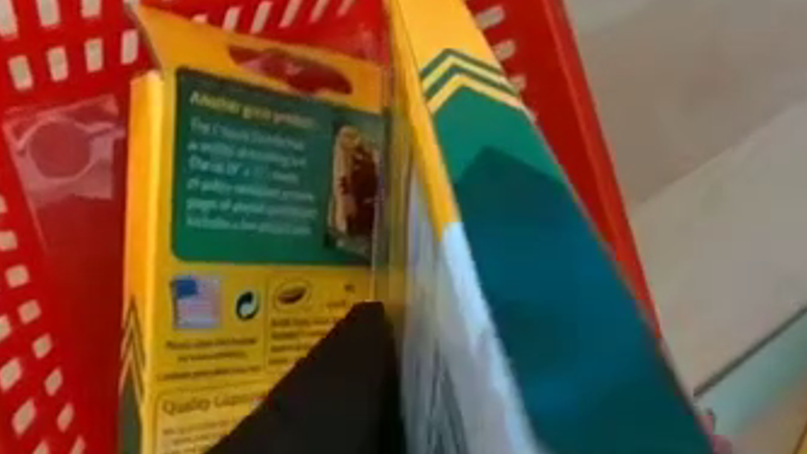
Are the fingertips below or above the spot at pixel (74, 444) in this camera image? above
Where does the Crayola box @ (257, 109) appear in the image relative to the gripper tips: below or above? above
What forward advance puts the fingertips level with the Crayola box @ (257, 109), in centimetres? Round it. about 4 centimetres
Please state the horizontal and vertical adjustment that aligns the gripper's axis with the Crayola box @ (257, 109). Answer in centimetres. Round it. left by 3 centimetres, up by 2 centimetres
